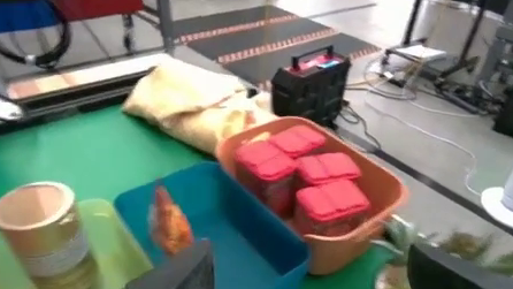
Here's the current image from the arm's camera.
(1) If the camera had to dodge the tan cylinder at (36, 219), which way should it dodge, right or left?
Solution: Right
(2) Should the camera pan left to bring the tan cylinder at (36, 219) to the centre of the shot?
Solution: Yes
